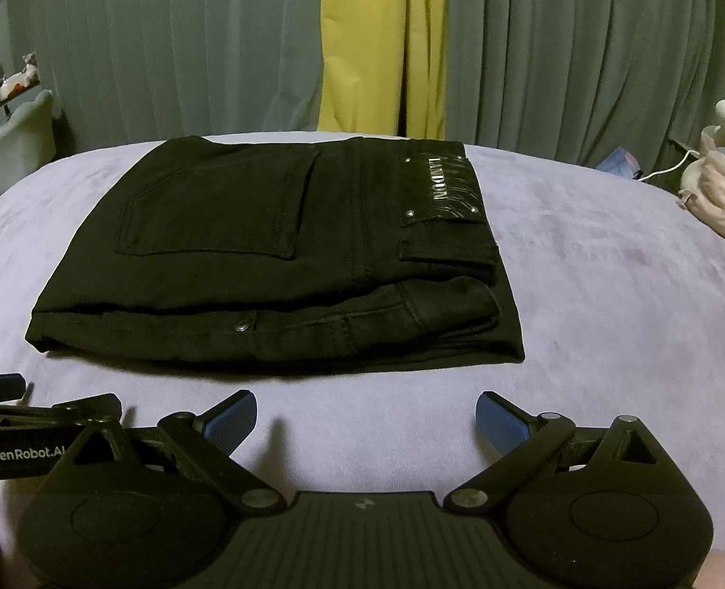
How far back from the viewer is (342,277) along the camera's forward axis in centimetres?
20.1

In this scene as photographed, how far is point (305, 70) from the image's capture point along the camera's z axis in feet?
3.038

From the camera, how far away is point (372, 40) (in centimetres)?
83.7

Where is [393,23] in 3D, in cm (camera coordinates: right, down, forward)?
(8.1, -78.0, 79.9)

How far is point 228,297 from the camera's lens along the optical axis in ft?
0.640

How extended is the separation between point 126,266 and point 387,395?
0.624ft

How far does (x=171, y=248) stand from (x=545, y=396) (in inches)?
9.95

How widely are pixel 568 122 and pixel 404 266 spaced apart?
4.172 feet

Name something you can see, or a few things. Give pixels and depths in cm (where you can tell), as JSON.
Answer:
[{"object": "yellow strip", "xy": [361, 61], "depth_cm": 88.3}, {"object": "white cable", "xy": [665, 170]}, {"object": "lilac bed cover", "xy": [598, 298], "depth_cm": 23.8}]

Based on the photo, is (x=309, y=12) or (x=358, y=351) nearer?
(x=358, y=351)

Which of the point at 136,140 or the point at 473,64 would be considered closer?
the point at 473,64

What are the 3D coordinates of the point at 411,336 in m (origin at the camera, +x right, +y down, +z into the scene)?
(0.026, 0.022, 0.186)

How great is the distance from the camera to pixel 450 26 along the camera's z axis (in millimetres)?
854

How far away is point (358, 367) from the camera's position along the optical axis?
0.642ft

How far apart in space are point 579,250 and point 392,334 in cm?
22.0

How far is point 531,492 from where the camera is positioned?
53 millimetres

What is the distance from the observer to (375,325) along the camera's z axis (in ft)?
0.612
